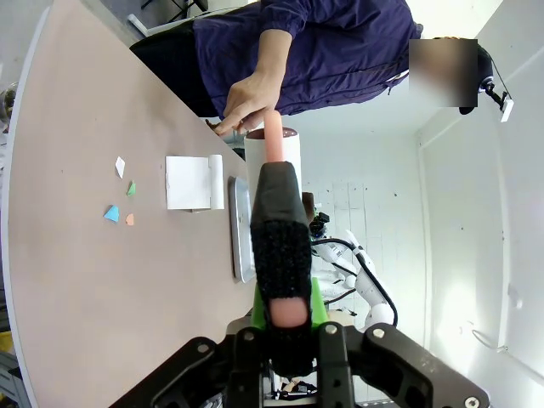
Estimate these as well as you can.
* **depth to point (418, 127):** 3.87 m.
* **distance from camera to the table at (60, 280):** 0.27 m.
* **further back: point (444, 242) or point (524, 291):** Point (444, 242).
* **measured distance the table at (60, 280) to point (315, 156):** 4.20 m.
* **far object point (371, 127) vs point (136, 248):** Point (371, 127).
